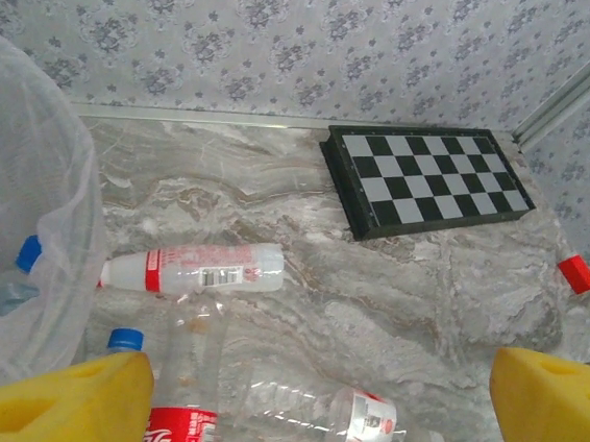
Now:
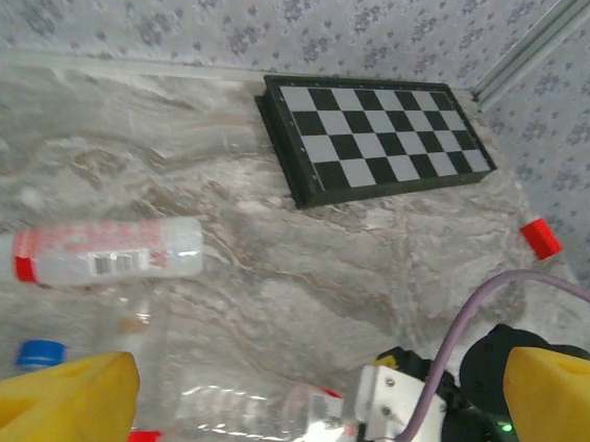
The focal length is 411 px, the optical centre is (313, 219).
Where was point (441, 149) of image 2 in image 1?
[483, 190]
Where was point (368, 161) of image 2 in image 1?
[417, 200]
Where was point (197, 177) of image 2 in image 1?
[273, 212]
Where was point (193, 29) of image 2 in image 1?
[271, 87]
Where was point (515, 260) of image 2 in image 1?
[552, 293]
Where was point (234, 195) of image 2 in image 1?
[302, 227]
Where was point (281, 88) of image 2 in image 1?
[344, 136]
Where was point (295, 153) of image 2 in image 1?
[355, 193]
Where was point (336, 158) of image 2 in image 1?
[389, 198]
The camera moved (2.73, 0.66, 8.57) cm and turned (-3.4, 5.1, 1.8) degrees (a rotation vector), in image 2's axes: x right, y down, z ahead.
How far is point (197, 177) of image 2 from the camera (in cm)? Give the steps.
Same point in image 1: (273, 212)
Lens distortion: small
Without the rotation = (273, 212) rotated by (3.4, -5.1, -1.8) degrees = (235, 189)
Disparity in x = 235 - 197 = 38 px
Pixels from centre = 235 - 313 = -78 px
Depth = (focal length × move right - pixels from centre × move ahead) / disparity = (411 × 2.73 - (-78) × 8.57) / 38 = (1122.03 - (-668.46)) / 38 = 1790.49 / 38 = 47.1 cm
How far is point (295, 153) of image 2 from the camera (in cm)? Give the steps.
Same point in image 1: (355, 193)
Lens distortion: small
Without the rotation = (355, 193) rotated by (3.4, -5.1, -1.8) degrees = (317, 168)
Disparity in x = 317 - 295 = 22 px
Pixels from centre = 317 - 313 = 4 px
Depth = (focal length × move right - pixels from centre × move ahead) / disparity = (411 × 2.73 - 4 × 8.57) / 22 = (1122.03 - 34.28) / 22 = 1087.75 / 22 = 49.4 cm
